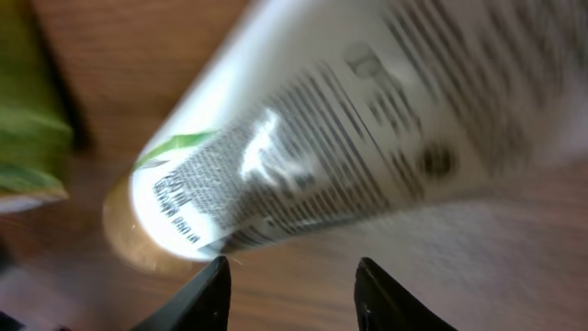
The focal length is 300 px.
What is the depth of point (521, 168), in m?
0.09
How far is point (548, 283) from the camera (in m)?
0.10
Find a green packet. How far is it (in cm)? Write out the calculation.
Pixel: (35, 130)
Opposite edges: (36, 30), (36, 205)
Apparent span = 205 - 30 = 175 px
Physical span: about 8.7 cm
Distance = focal length * physical span / apparent span = 300 * 8.7 / 175 = 14.9 cm
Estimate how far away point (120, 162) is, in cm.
16.9
